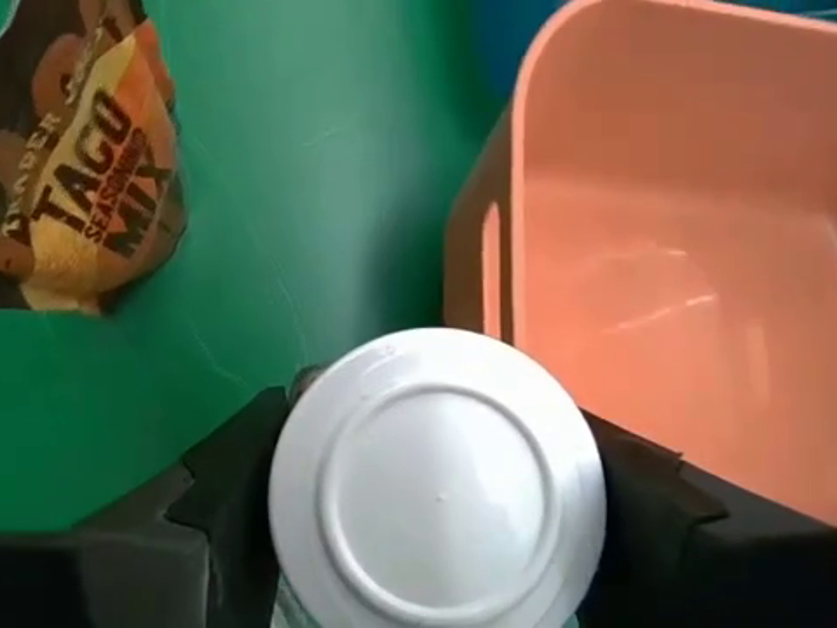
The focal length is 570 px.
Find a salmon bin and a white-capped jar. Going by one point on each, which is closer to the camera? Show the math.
Salmon bin: pixel (700, 262), depth ≈ 20.4 cm
White-capped jar: pixel (438, 485), depth ≈ 7.3 cm
Compare the depths: 7.3 < 20.4
Closer: white-capped jar
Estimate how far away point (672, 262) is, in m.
0.202
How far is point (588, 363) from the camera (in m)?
0.195
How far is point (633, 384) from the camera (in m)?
0.197
